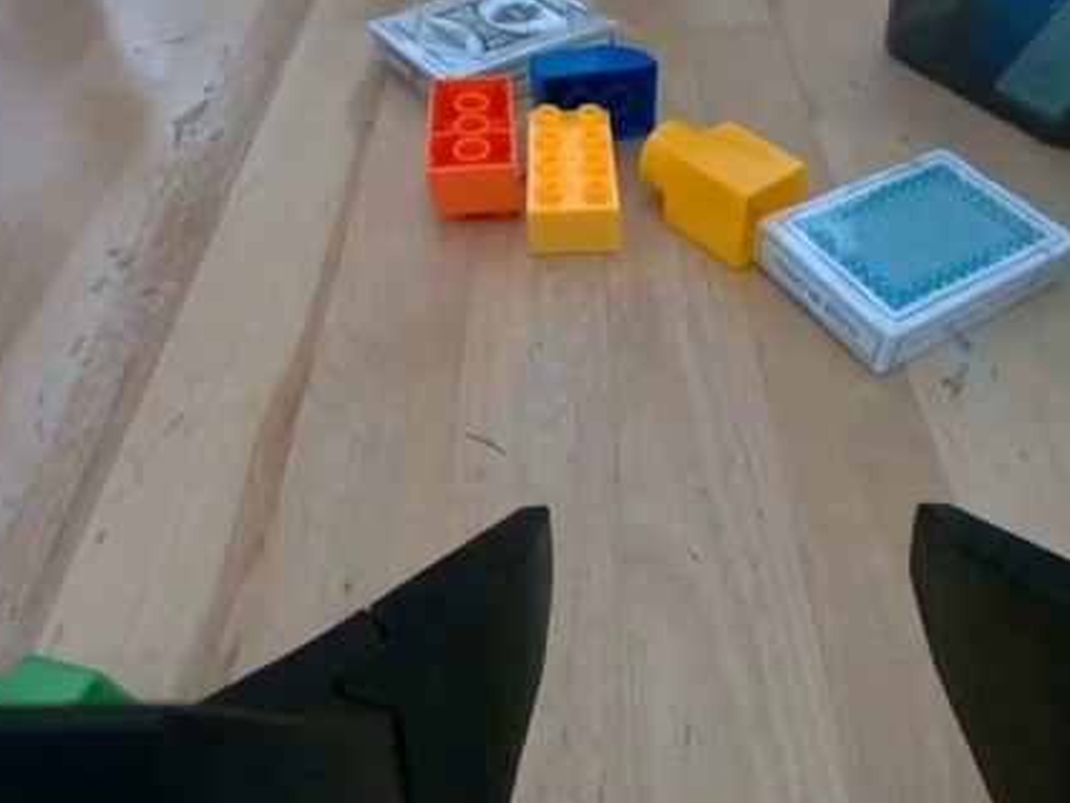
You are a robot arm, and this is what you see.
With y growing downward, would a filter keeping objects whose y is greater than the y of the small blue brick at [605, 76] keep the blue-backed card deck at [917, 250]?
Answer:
yes
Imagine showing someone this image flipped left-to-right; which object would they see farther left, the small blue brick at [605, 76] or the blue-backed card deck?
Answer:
the blue-backed card deck
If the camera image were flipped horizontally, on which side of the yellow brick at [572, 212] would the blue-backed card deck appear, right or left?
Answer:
left
